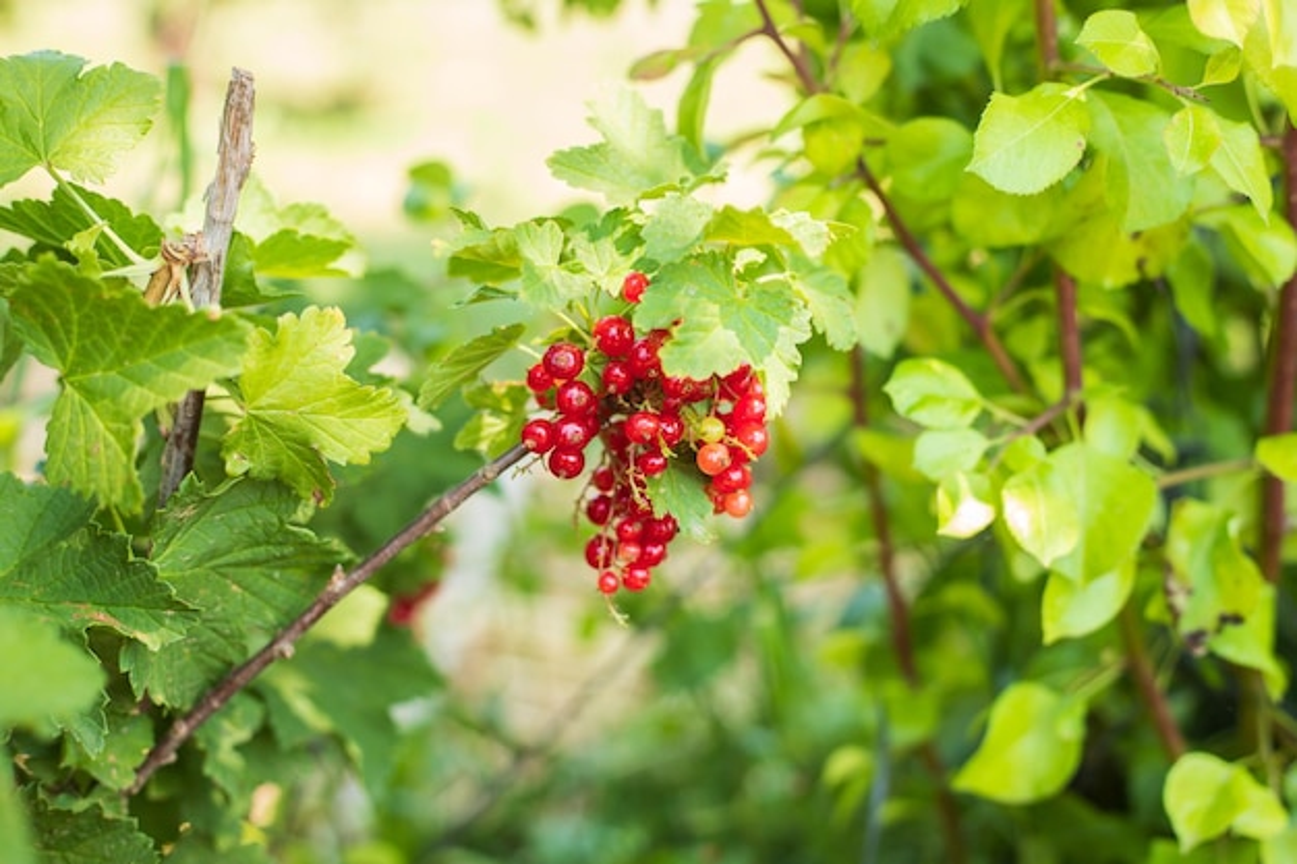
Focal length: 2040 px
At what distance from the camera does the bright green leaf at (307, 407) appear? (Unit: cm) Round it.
48 centimeters.
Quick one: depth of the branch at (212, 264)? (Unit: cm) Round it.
49 centimeters.
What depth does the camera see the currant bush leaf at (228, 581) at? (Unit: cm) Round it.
50 centimeters.
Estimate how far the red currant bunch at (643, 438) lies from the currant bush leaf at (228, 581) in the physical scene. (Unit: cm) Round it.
11 centimeters.
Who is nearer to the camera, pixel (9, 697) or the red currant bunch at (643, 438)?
Pixel (9, 697).
